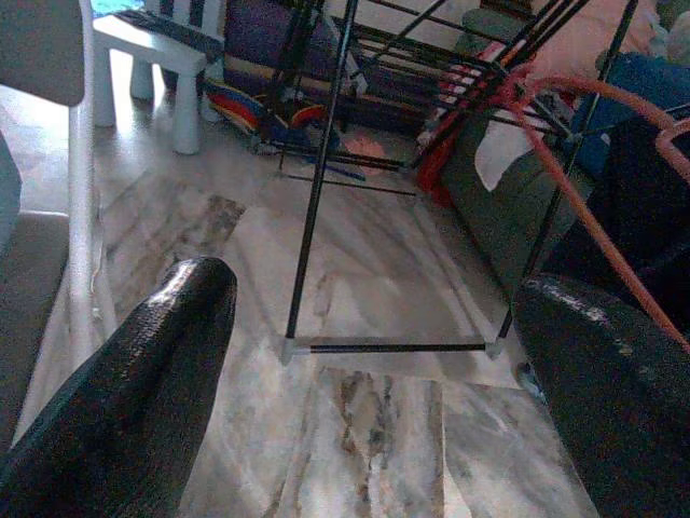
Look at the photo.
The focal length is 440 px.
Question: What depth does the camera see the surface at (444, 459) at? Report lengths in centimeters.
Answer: 86.9

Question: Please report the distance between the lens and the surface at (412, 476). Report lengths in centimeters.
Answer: 82.4

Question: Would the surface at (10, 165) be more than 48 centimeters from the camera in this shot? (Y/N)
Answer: N

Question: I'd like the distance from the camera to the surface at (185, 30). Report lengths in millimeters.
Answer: 1199

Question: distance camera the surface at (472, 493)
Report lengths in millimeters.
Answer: 837

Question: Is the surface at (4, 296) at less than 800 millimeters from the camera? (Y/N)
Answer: Y

